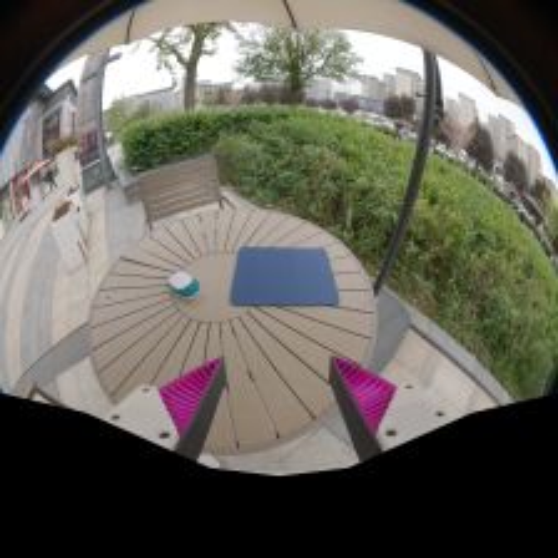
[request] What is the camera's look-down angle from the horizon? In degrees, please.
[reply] 46°
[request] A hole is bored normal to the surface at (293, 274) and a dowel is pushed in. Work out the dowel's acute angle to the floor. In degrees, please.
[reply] 90°
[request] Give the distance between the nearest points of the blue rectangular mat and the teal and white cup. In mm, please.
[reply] 74 mm
